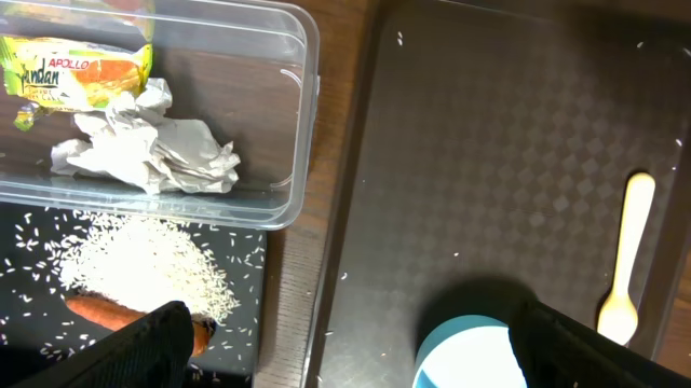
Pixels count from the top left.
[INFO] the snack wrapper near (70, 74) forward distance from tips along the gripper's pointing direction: 0.220 m.
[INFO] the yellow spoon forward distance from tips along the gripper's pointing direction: 0.156 m.
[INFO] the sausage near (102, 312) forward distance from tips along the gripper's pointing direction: 0.159 m.
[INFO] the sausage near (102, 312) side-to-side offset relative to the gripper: Left: 0.218 m.
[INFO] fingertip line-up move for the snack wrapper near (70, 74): Left: 0.221 m, then up: 0.036 m.
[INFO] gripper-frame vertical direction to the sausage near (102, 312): Down.
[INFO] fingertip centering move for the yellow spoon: Right: 0.239 m, then down: 0.165 m.
